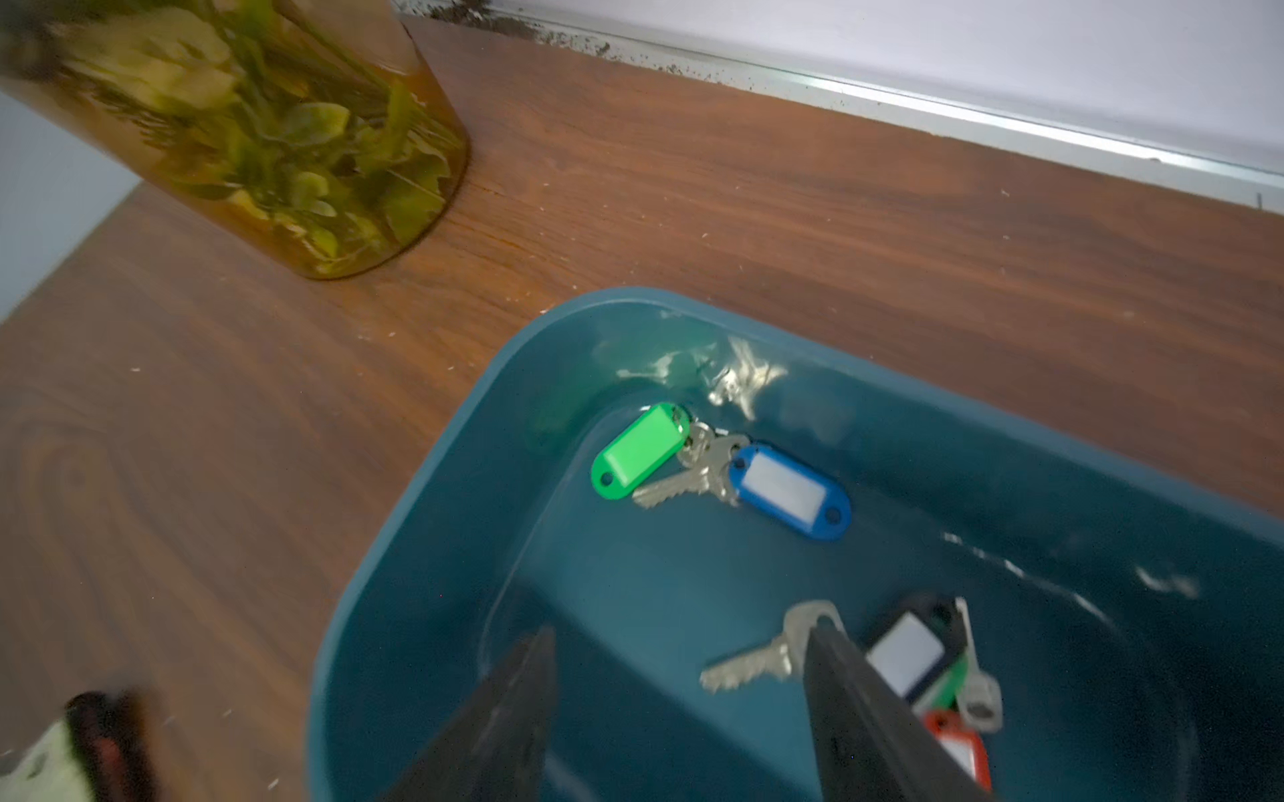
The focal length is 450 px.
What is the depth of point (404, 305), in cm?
27.3
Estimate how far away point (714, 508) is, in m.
0.188
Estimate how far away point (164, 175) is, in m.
0.215
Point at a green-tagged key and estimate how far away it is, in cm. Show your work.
Location: (657, 432)
Endpoints: (596, 489), (685, 411)
Size in pixels = sqrt((685 - 596)^2 + (489 - 411)^2) = 118 px
Real size ≈ 5.1 cm
Depth = focal length * real size / size in pixels = 450 * 5.1 / 118 = 19.4 cm
